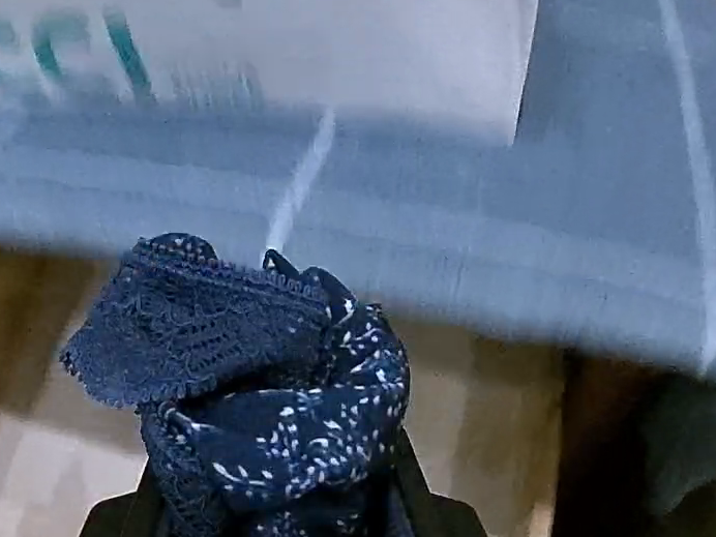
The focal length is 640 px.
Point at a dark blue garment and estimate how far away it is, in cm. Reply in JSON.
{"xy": [268, 386], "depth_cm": 10.1}
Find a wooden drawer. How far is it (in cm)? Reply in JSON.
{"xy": [3, 460], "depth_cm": 40.2}
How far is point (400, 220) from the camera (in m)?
0.183
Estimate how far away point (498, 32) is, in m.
0.167
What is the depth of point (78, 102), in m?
0.230
